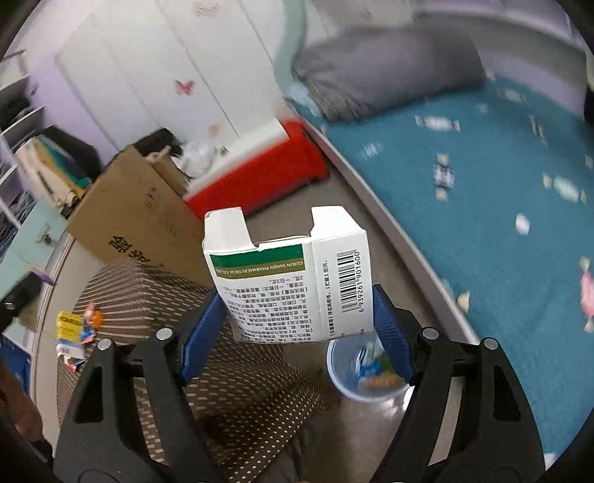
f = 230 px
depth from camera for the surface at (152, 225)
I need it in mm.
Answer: Roughly 858 millimeters
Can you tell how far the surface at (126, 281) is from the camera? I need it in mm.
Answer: Roughly 280 millimeters
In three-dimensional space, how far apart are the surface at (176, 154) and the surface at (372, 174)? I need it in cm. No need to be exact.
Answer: Roughly 112 centimeters
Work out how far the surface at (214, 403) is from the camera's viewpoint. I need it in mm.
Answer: Roughly 172 millimeters
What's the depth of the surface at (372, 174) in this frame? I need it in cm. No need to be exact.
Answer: Roughly 63 centimeters
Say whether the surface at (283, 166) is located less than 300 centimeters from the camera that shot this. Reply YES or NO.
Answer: YES
